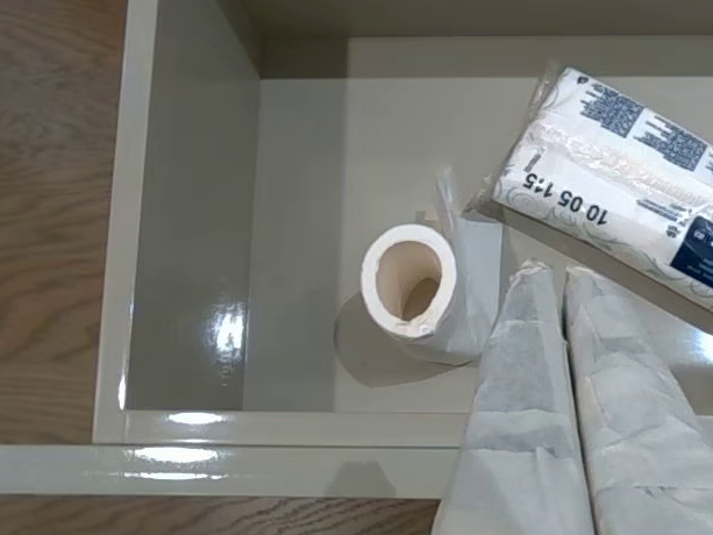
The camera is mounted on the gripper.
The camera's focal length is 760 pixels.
I want to know how far the spot at <678, 64> is from the camera.
A: 509mm B: 781mm
Answer: A: 509mm
Compared with the spot at <63, 50>, is the spot at <356, 350> farther from the camera?
A: Yes B: No
Answer: B: No
The spot at <456, 35> is how far from the camera?
A: 1300mm B: 836mm C: 538mm
Answer: C: 538mm
At what distance from the camera does the spot at <254, 291> appear?
A: 841mm B: 524mm
Answer: B: 524mm
Tell me the distance from the camera to the spot at <242, 59>.
A: 523mm B: 248mm C: 1105mm
Answer: A: 523mm
Tell me how far into the scene the spot at <59, 134> sits, measured from the camera.
A: 672mm B: 1059mm
Answer: B: 1059mm
